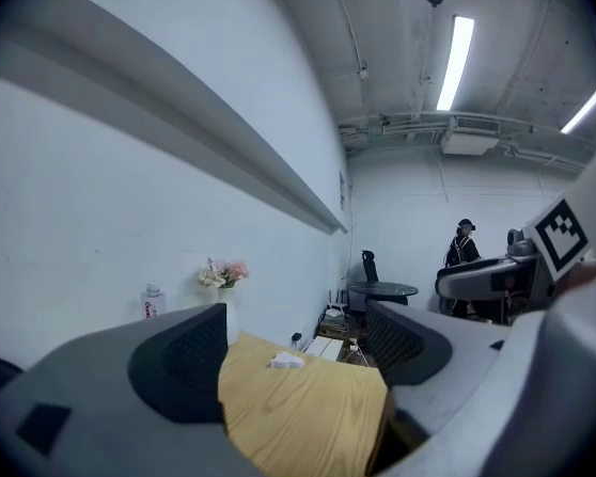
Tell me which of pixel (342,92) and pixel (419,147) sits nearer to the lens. Pixel (342,92).
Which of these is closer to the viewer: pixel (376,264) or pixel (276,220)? Pixel (276,220).
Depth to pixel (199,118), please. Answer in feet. 1.3 ft.
